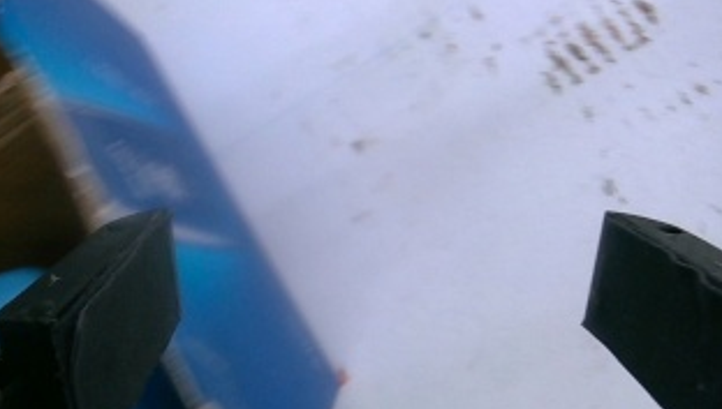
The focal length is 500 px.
farther from camera (the spot at (x=26, y=3) vs the spot at (x=343, y=68)): spot at (x=343, y=68)
the spot at (x=313, y=24) camera range (cm): 30.3
Euclidean distance the spot at (x=313, y=24) to the spot at (x=248, y=24) (cm): 4.0
